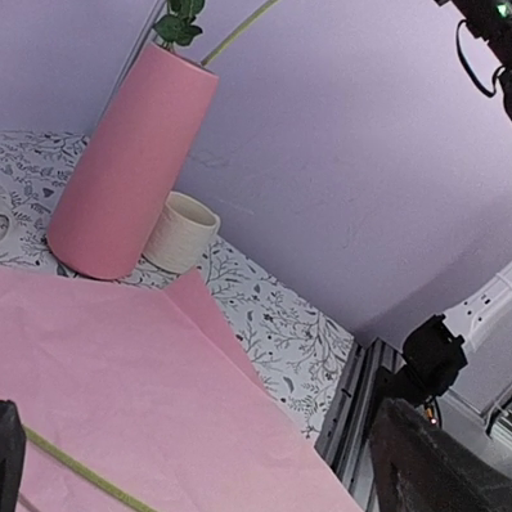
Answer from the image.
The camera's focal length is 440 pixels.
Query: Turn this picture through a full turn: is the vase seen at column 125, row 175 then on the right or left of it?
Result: left
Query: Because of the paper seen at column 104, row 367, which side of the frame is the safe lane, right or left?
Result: right
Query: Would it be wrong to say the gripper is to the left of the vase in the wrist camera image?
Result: yes
